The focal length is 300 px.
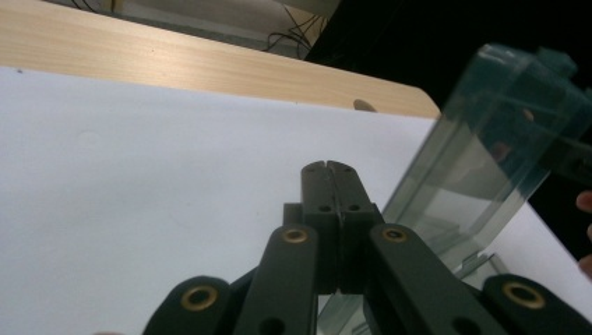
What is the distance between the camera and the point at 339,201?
86 millimetres

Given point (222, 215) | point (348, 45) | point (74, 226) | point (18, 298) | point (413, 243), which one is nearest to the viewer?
point (413, 243)

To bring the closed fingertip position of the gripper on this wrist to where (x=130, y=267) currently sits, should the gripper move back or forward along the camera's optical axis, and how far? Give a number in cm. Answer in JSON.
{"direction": "forward", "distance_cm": 3.0}

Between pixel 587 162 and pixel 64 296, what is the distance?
317mm

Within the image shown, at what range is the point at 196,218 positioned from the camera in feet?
0.575

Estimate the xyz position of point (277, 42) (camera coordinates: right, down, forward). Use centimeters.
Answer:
(-11.9, -77.6, 187.4)

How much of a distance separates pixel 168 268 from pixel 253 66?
0.246 m

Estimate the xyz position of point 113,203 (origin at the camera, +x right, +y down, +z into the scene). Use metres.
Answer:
(-0.094, 0.018, 0.156)

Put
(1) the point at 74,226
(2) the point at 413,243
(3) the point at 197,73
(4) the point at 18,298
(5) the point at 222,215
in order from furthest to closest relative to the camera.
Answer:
(3) the point at 197,73 → (5) the point at 222,215 → (1) the point at 74,226 → (4) the point at 18,298 → (2) the point at 413,243

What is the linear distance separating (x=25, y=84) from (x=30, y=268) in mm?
104

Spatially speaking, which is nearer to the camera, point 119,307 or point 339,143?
point 119,307

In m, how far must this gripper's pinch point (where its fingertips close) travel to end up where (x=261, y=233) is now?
0.092

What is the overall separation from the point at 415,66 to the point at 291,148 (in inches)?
41.54

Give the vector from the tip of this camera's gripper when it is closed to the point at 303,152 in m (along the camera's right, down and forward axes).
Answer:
(-0.003, -0.020, 0.145)

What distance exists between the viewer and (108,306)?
5.16 inches

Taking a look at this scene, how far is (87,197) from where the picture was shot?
15.0cm

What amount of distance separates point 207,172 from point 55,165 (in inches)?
3.09

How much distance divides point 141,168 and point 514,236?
43.9 centimetres

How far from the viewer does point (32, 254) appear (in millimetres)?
127

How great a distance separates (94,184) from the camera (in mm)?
155

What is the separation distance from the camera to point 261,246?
187mm

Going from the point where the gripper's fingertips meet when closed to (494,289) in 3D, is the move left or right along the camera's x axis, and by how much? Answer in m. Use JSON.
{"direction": "right", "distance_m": 0.027}

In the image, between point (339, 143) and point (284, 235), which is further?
point (339, 143)

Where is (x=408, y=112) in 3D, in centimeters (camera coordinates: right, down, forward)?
(18.4, -9.1, 49.7)

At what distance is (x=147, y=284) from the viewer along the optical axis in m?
0.143

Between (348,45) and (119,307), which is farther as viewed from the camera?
(348,45)

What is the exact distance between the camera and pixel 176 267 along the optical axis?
15.5cm
